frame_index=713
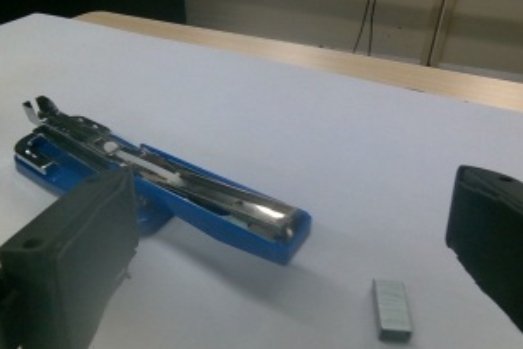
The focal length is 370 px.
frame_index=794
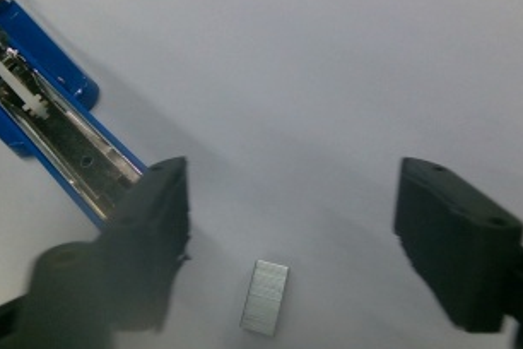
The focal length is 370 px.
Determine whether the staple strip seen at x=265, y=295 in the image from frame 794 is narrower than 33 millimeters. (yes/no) yes
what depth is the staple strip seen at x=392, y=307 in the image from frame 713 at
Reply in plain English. The picture puts the staple strip seen at x=392, y=307 in the image from frame 713 at a depth of 158 millimeters.
